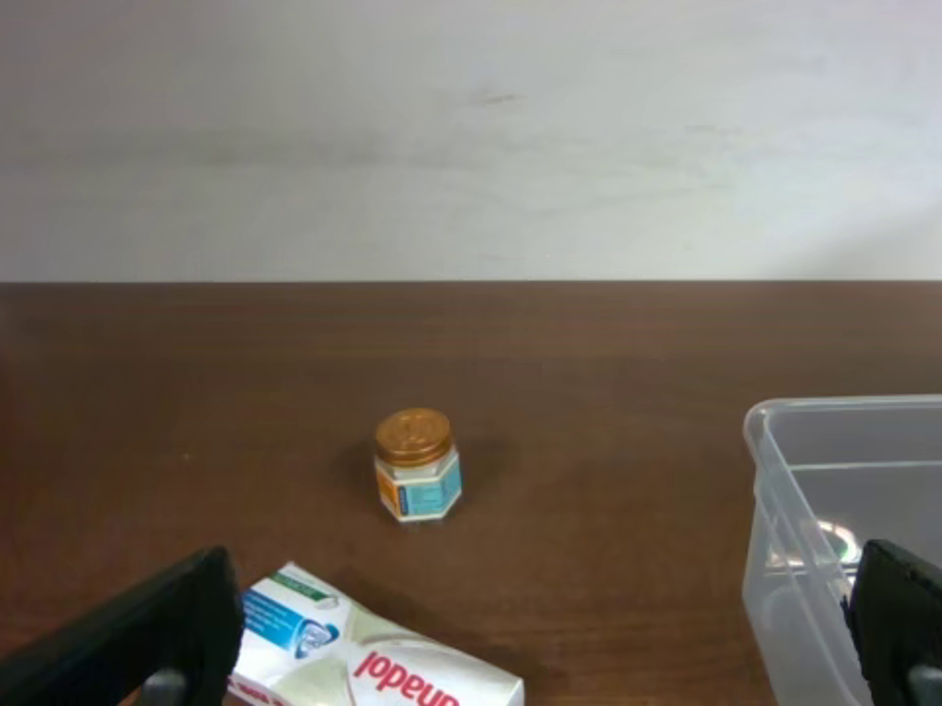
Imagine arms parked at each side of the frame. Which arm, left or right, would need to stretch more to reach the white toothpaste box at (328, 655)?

right

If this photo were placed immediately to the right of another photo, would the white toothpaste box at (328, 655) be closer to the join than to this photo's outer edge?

yes

